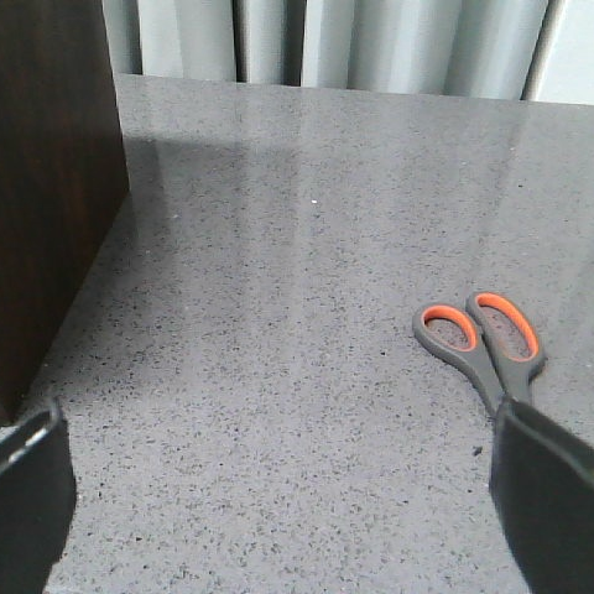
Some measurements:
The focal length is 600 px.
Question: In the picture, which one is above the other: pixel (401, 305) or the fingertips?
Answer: Pixel (401, 305)

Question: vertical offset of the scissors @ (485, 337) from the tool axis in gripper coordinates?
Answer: 98 mm down

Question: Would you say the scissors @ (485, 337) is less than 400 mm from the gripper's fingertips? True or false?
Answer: True

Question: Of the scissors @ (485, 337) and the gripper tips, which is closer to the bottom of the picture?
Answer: The gripper tips

